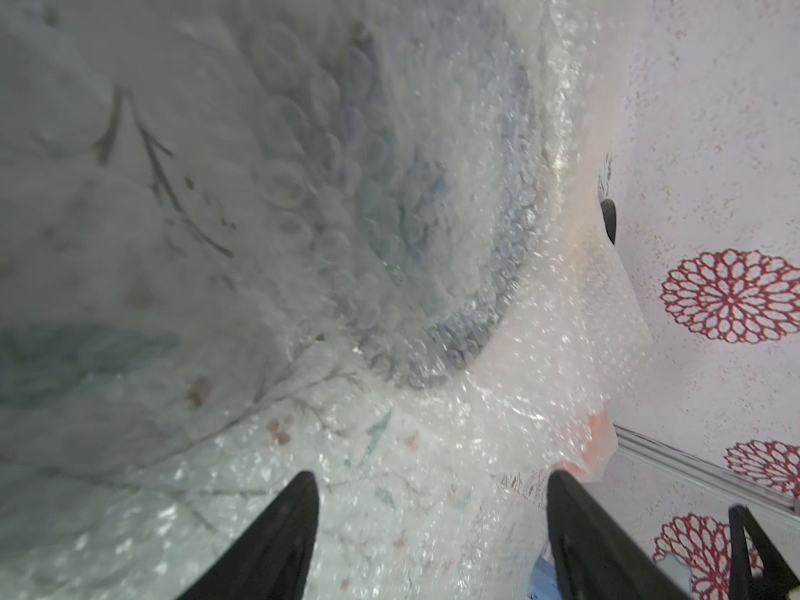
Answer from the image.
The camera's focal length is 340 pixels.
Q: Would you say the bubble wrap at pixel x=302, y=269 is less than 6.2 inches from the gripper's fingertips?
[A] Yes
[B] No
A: A
